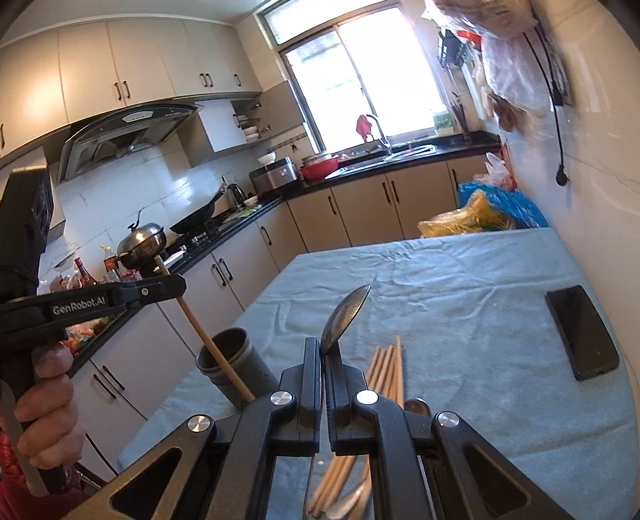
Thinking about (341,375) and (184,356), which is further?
(184,356)

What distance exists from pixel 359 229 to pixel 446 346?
1458 mm

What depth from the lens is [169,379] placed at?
3.073 feet

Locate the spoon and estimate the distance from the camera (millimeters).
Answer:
(346, 312), 115 millimeters

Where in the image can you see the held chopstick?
[205,339]

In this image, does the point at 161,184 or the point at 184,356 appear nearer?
the point at 184,356

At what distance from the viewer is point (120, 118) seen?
2.847 feet

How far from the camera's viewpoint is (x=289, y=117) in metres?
2.044

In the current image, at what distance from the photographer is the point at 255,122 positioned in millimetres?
2126

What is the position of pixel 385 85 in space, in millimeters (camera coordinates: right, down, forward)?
(514, -1387, 1698)

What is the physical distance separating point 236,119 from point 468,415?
220.8 cm

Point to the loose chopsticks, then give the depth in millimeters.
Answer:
(387, 368), 316 millimeters

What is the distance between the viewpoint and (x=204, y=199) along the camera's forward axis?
1.868m

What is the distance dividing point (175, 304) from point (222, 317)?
29.1 cm

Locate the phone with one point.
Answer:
(582,331)

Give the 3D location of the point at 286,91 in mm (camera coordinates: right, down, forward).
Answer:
(-283, -1452, 1919)

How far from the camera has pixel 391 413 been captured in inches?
2.67

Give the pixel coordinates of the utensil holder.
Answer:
(235,365)

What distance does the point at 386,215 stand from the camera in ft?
5.253

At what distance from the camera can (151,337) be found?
0.904 metres

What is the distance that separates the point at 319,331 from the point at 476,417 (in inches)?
11.56

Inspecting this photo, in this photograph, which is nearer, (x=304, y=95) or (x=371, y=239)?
(x=371, y=239)
